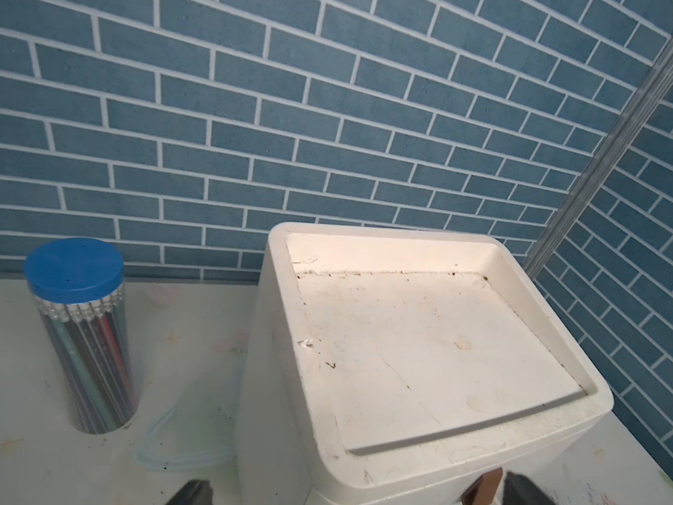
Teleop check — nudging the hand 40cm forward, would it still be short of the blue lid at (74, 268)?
No
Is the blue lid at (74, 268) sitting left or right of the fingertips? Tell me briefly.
Left!
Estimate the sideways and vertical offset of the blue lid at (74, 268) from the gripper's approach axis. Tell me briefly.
You'd move 23.2cm left and 3.8cm down.
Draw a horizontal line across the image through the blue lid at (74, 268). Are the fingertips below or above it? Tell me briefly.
In the image, the fingertips are below the blue lid at (74, 268).
